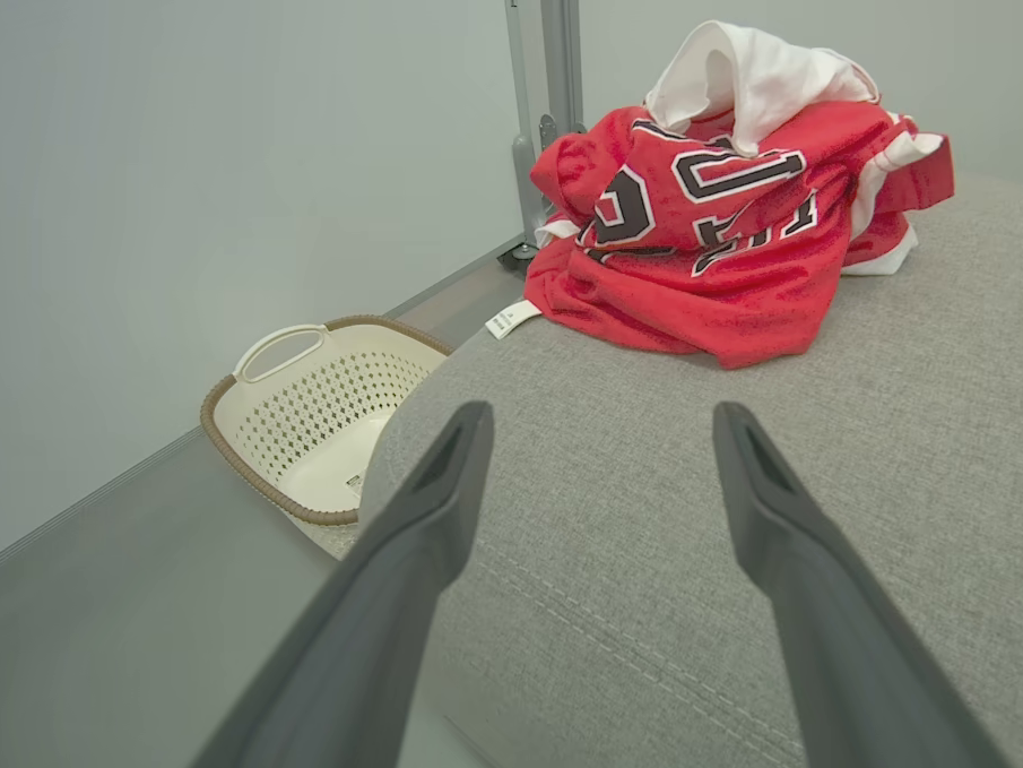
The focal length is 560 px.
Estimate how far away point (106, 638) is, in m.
0.469
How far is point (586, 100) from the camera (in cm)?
83.8
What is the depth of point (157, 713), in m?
0.424
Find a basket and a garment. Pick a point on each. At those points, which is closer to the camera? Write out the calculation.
Basket: pixel (292, 420), depth ~ 64.7 cm
Garment: pixel (718, 216), depth ~ 25.6 cm
Comparison: 25.6 < 64.7
Closer to the camera: garment
